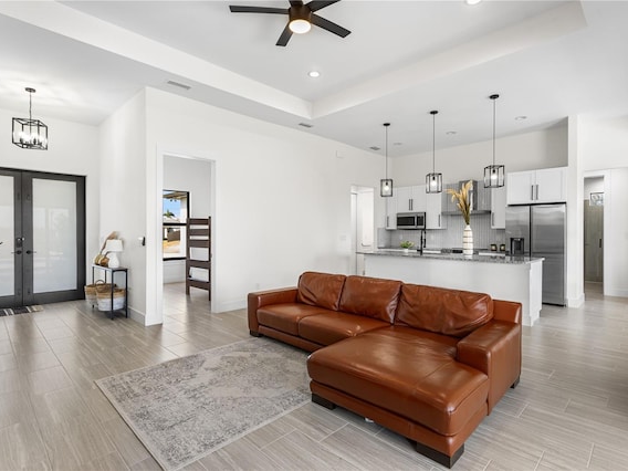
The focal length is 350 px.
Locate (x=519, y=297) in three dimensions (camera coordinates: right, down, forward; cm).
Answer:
(282, 86, 481)

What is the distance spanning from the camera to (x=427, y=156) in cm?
844

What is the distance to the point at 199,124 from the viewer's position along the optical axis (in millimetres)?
5237

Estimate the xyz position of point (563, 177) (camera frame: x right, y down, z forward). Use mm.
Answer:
(4271, -995, 5996)

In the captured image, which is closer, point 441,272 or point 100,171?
point 441,272

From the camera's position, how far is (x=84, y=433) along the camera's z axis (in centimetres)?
222

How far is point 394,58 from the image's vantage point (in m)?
4.35

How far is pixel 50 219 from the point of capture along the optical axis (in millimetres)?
6195

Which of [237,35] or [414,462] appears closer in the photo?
[414,462]

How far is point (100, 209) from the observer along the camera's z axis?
257 inches

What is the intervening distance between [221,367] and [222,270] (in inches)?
95.5

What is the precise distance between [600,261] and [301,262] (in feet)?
23.3

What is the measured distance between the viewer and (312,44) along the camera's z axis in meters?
4.00

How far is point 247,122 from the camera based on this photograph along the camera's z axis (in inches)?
230

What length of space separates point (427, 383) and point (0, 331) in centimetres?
525

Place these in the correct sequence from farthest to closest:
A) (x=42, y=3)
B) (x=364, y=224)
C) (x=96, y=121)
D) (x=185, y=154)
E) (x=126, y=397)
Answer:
(x=364, y=224), (x=96, y=121), (x=185, y=154), (x=42, y=3), (x=126, y=397)

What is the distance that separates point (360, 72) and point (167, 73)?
2.50 metres

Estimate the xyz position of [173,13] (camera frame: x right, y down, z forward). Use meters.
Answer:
(-1.42, -2.23, 3.48)

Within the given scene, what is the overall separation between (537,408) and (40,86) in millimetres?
6674

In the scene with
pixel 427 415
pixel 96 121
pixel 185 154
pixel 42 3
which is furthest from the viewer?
pixel 96 121

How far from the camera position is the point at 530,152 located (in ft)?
22.5

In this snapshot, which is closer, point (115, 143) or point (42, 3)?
point (42, 3)

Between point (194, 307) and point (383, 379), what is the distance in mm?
4437
